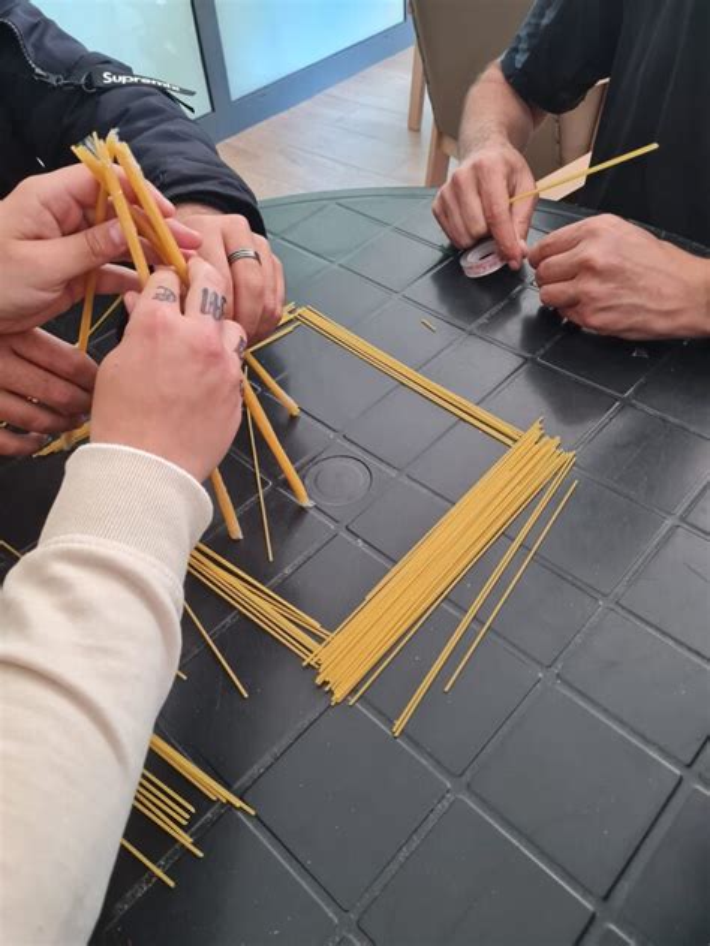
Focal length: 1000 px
nearest to cam (the wooden chair leg at pixel (415, 92)|the bundle of spaghetti at pixel (436, 563)) ... The bundle of spaghetti
Euclidean distance the bundle of spaghetti at pixel (436, 563) to the wooden chair leg at pixel (415, 92) ... 1.63 meters
